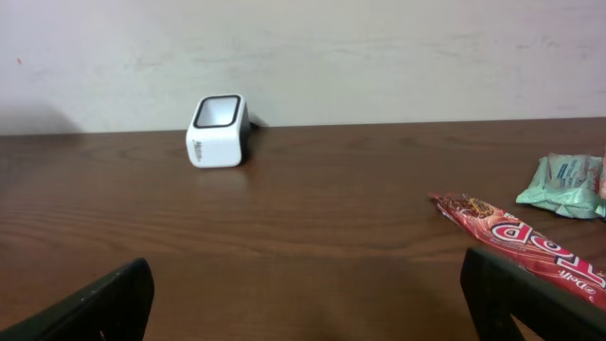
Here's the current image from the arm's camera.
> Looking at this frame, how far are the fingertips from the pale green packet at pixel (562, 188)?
About 375 mm from the pale green packet at pixel (562, 188).
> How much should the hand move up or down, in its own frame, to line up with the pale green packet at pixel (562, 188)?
In the gripper's frame, the vertical correction needed to align with the pale green packet at pixel (562, 188) is 87 mm down.
